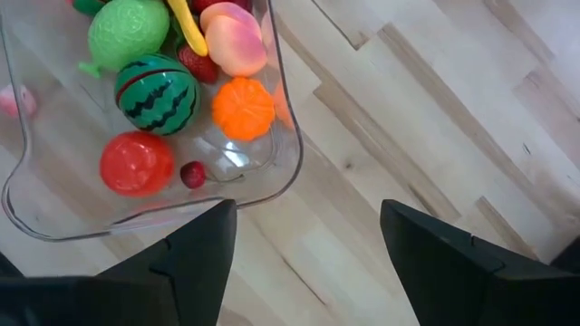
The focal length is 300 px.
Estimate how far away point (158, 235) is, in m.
0.27
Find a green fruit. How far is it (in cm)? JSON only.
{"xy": [130, 26], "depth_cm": 21.9}
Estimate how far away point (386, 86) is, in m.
0.28
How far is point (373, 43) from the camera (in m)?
0.28
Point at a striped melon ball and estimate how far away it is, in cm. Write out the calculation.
Position in the image: (158, 99)
Endpoints: (129, 120), (185, 69)
Size in pixels = sqrt((185 - 129)^2 + (120 - 69)^2) = 76 px
Actual size: about 5.5 cm
Depth = focal length * actual size / size in pixels = 300 * 5.5 / 76 = 21.7 cm
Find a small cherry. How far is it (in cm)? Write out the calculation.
Position in the image: (192, 172)
Endpoints: (189, 163), (197, 187)
Size in pixels = sqrt((197 - 189)^2 + (187 - 163)^2) = 25 px
Actual size: about 2.1 cm
Depth = focal length * actual size / size in pixels = 300 * 2.1 / 25 = 25.2 cm
